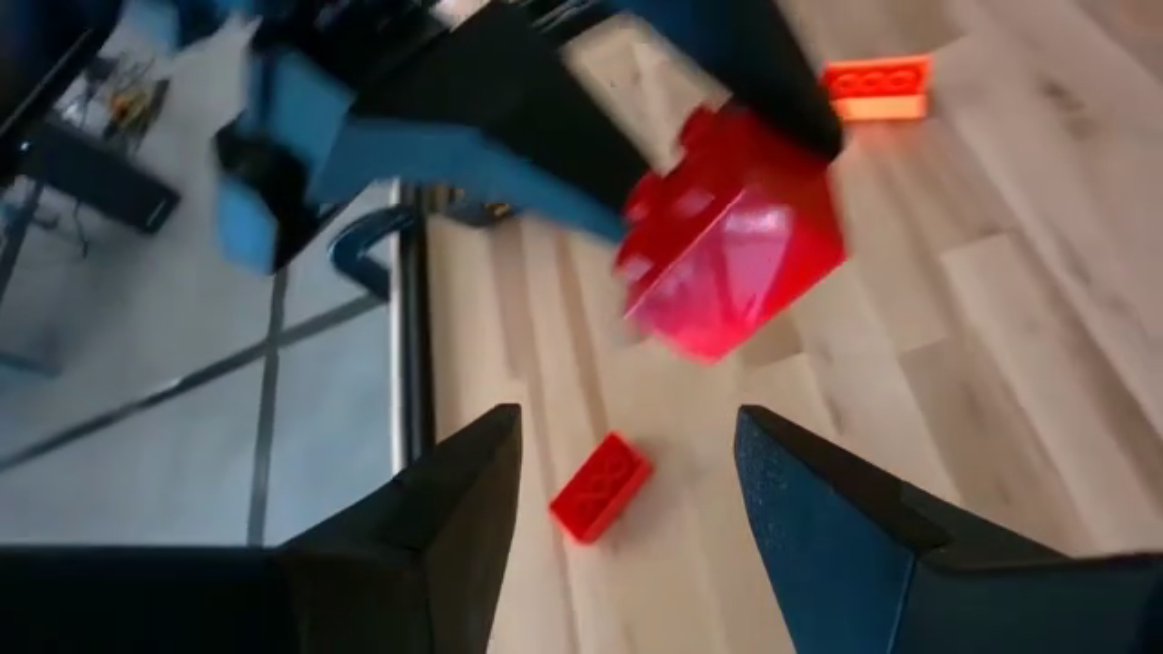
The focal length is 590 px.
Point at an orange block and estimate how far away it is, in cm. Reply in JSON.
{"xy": [878, 88], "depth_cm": 37.3}
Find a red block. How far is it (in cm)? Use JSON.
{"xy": [604, 487], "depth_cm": 36.1}
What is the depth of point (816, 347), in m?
0.353
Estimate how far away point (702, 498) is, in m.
0.350
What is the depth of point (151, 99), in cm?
349.0
